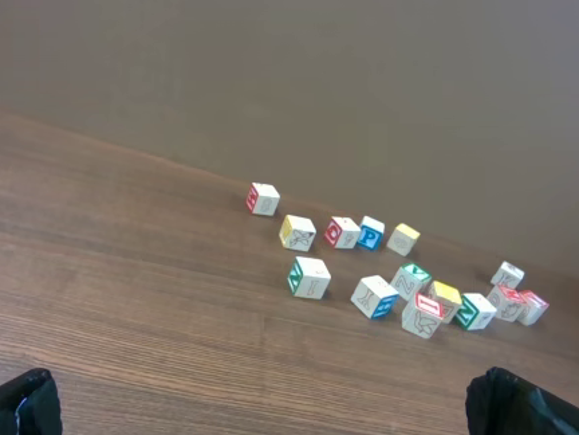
The cubes at pixel x=374, y=296 measures 1.7 inches across.
The range from the camera to the yellow-topped cube at pixel x=448, y=296 is 18.6 inches.
